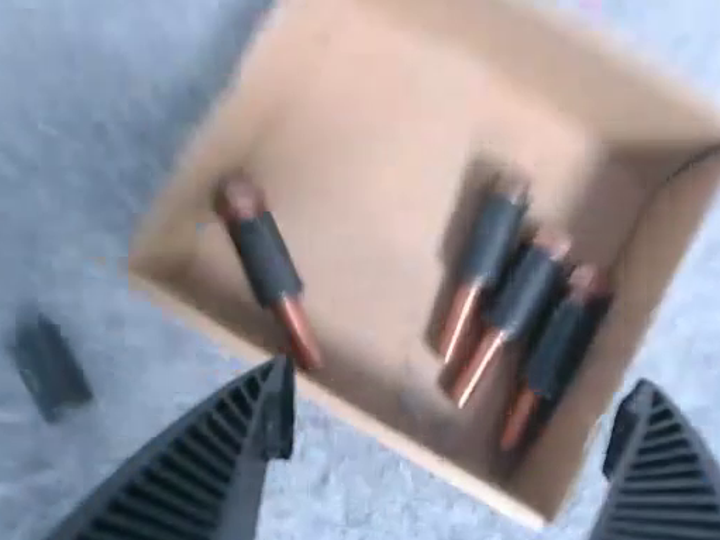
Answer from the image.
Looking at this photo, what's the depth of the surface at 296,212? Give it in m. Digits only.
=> 0.249
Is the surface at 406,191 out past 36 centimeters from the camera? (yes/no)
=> No.
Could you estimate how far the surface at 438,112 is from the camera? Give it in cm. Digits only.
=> 25.7
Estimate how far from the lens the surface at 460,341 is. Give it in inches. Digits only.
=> 9.6
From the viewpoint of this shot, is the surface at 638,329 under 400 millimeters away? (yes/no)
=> Yes.
